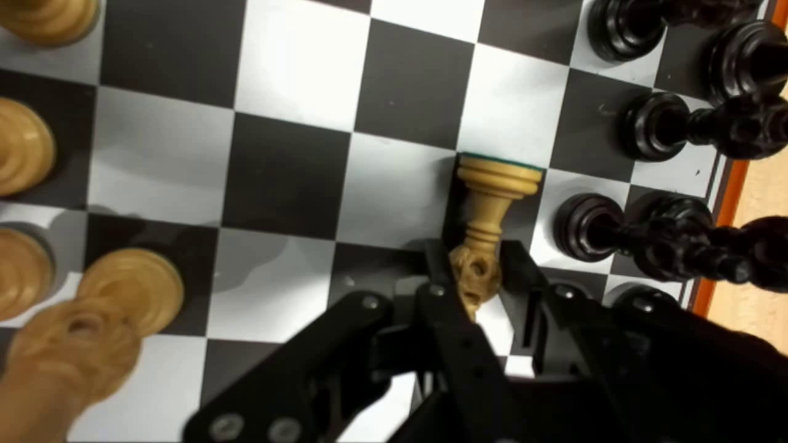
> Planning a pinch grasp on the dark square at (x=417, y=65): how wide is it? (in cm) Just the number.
3.8
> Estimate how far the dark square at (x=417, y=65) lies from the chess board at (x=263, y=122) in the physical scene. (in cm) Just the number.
5.7
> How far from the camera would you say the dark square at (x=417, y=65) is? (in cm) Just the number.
16.0
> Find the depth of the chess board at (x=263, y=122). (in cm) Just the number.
15.1
